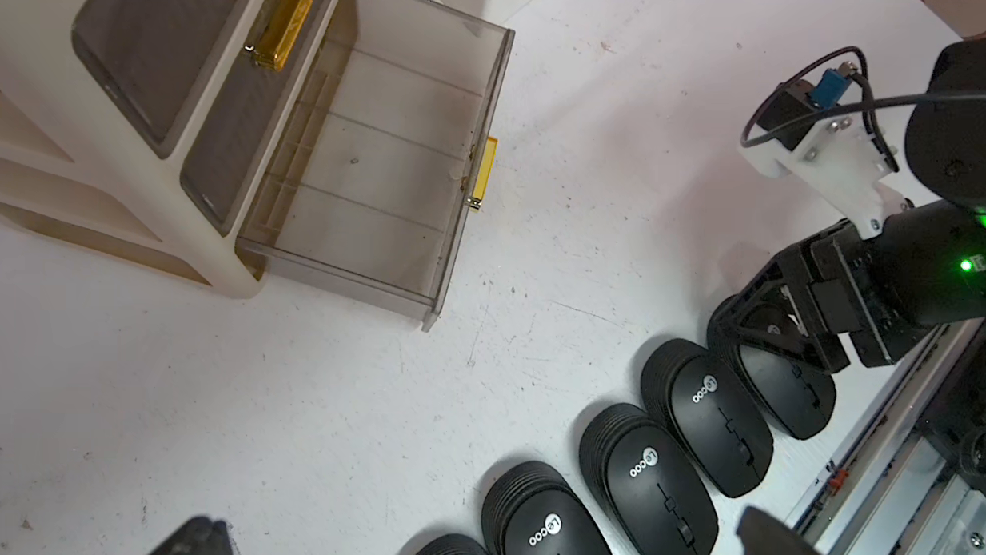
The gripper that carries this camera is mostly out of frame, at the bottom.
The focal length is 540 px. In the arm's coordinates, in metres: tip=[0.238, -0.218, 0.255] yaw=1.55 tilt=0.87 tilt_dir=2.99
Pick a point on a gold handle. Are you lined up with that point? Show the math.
Gold handle: pixel (275, 44)
Where the gripper would land if lowered vertically: (416, 500)
Offset right in the picture ≈ -0.077 m
Offset up in the picture ≈ 0.183 m
Picture right, in the arm's axes = (cos(yaw), sin(yaw)) = (cos(1.55), sin(1.55)) = (0.021, 1.000)
Picture up, in the arm's axes = (-sin(yaw), cos(yaw)) = (-1.000, 0.021)
Move = offset right · picture right + offset up · picture up = -0.077 · (0.021, 1.000) + 0.183 · (-1.000, 0.021) = (-0.185, -0.073) m
Goal = tip + move = (0.238, -0.218) + (-0.185, -0.073) = (0.053, -0.291) m
Length of the move = √((-0.185)² + (-0.073)²) = 0.199 m
Lined up (within 0.02 m)? 0.199 ≥ 0.02, so no
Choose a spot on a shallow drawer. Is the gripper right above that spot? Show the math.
Shallow drawer: pixel (365, 194)
Where the gripper would land if lowered vertically: (416, 500)
Offset right in the picture ≈ -0.042 m
Offset up in the picture ≈ 0.181 m
Picture right, in the arm's axes = (cos(yaw), sin(yaw)) = (cos(1.55), sin(1.55)) = (0.021, 1.000)
Picture up, in the arm's axes = (-sin(yaw), cos(yaw)) = (-1.000, 0.021)
Move = offset right · picture right + offset up · picture up = -0.042 · (0.021, 1.000) + 0.181 · (-1.000, 0.021) = (-0.182, -0.038) m
Goal = tip + move = (0.238, -0.218) + (-0.182, -0.038) = (0.056, -0.256) m
Length of the move = √((-0.182)² + (-0.038)²) = 0.186 m
Lined up (within 0.02 m)? 0.186 ≥ 0.02, so no
